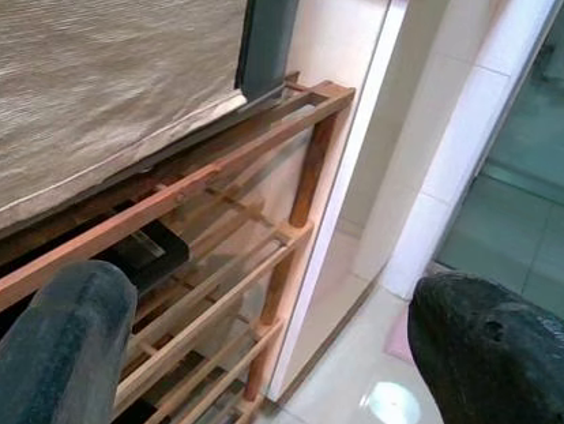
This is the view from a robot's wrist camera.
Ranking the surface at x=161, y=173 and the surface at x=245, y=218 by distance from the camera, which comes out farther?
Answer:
surface at x=245, y=218
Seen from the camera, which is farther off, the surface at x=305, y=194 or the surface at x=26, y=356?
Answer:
surface at x=305, y=194
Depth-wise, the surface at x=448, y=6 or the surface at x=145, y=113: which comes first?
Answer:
surface at x=145, y=113
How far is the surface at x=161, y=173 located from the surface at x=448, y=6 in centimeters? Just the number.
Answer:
48.5
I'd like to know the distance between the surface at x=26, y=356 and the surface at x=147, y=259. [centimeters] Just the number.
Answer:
50.9
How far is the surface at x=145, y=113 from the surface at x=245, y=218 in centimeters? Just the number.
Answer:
35.9
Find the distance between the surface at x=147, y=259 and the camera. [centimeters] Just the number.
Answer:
55.8
